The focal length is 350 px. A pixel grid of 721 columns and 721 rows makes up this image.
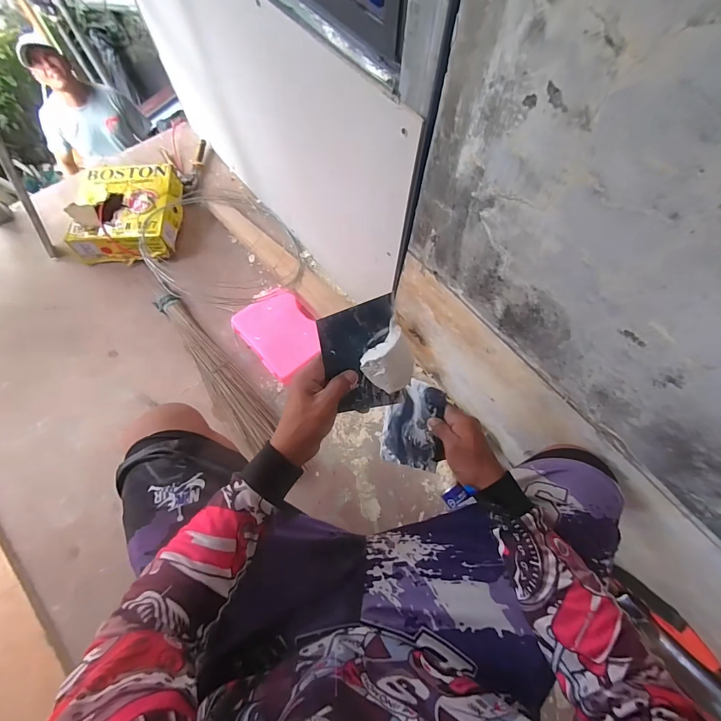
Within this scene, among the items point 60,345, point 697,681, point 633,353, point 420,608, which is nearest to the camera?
point 633,353

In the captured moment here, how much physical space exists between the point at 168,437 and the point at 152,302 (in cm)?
53.1

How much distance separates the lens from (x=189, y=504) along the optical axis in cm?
44.5

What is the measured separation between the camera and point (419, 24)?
33.3 centimetres

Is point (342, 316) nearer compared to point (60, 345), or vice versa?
point (342, 316)

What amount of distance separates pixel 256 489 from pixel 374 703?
0.212 m

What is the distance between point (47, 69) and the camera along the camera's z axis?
1834 mm

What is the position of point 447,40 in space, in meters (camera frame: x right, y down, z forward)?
(0.080, -0.292, 0.322)

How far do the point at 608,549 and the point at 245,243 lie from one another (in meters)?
0.981

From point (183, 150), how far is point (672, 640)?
1727 mm

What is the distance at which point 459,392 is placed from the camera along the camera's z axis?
0.767 meters

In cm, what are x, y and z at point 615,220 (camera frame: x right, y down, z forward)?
(22.1, -12.1, 30.5)

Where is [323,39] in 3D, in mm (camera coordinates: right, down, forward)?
(-46, -403, 442)

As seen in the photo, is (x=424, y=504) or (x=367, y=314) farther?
(x=424, y=504)

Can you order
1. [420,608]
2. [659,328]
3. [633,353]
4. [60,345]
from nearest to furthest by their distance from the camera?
1. [659,328]
2. [633,353]
3. [420,608]
4. [60,345]

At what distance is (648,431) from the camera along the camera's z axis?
433 mm

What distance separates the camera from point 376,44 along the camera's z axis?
39.0cm

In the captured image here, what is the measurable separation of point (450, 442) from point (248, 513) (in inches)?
10.02

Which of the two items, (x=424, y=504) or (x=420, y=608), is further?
(x=424, y=504)

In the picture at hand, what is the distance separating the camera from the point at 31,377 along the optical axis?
0.847m

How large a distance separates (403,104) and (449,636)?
2.038ft

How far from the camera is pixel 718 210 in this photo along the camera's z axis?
0.809ft

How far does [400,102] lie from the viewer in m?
0.403
